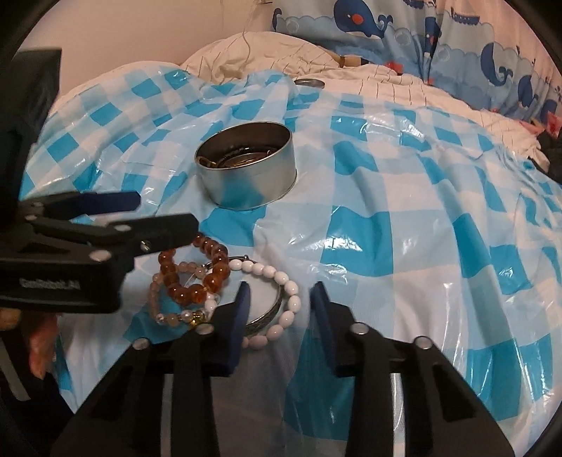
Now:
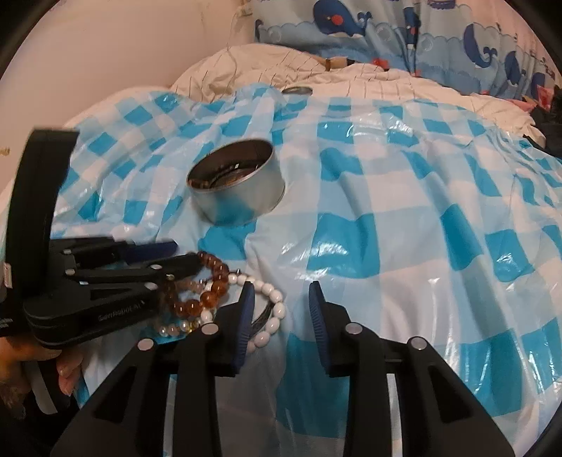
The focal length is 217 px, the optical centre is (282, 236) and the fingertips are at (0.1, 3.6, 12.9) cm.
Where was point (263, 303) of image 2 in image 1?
[275, 294]
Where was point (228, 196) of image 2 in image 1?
[236, 178]
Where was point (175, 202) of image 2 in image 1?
[179, 179]
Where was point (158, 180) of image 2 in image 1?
[161, 155]
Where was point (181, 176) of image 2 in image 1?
[187, 153]
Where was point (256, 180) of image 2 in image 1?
[268, 165]
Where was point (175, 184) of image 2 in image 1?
[180, 160]
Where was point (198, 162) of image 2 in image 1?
[208, 140]
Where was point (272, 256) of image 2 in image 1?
[283, 245]
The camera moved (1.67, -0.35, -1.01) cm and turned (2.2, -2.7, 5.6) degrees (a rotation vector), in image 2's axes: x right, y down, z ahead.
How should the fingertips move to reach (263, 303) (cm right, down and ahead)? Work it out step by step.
In image 1: (275, 294)
Lens distortion: small
With the camera's turn undone = (275, 294) rotated by (-2.2, 2.7, -5.6) degrees = (291, 303)
Parallax in x = 291 - 263 = 28 px
Pixels from centre = 291 - 282 = 9 px
Depth = (focal length * move right - pixels from centre * move ahead) / parallax = (217 * 1.67 - 9 * (-1.01)) / 28 = (362.39 - (-9.09)) / 28 = 371.48 / 28 = 13.3 cm
Right of the camera: about -1.2 cm
Down from the camera: about 4.3 cm
Offset = (right, down, depth) - fingertips = (-1.2, 4.3, 13.3) - (0.1, 3.6, 12.9) = (-1.3, 0.7, 0.4) cm
Between the fingers? yes
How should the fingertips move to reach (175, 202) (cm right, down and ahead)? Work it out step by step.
In image 1: (179, 179)
Lens distortion: too large to triangulate
Estimated depth: about 22.6 cm
Right of the camera: about -12.3 cm
Down from the camera: about -3.9 cm
Offset = (right, down, depth) - fingertips = (-12.3, -3.9, 22.6) - (0.1, 3.6, 12.9) = (-12.4, -7.5, 9.7) cm
Between the fingers? no
